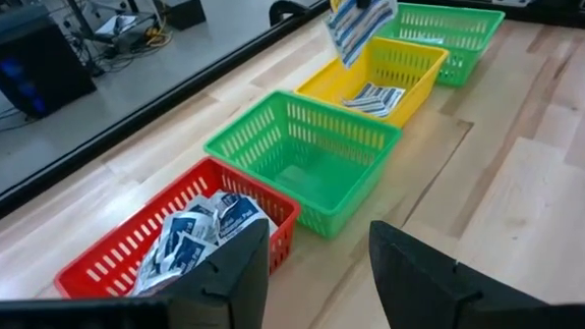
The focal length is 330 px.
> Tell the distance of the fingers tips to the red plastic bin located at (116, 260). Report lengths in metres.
About 0.218 metres.
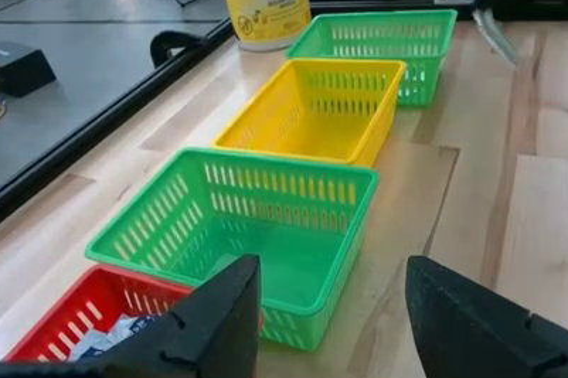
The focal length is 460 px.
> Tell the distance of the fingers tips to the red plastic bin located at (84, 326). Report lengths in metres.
About 0.196 metres.
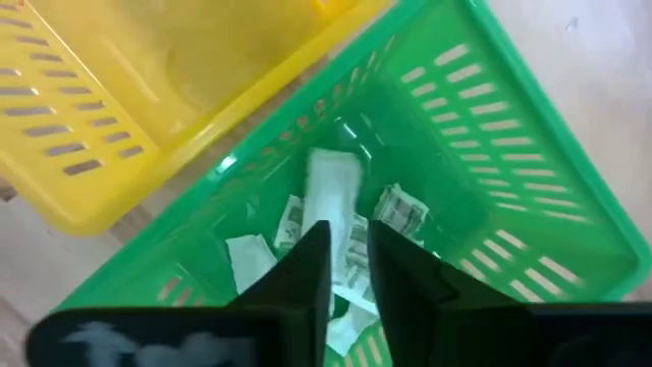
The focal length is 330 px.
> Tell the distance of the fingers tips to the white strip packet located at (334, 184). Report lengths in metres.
About 0.034 metres.
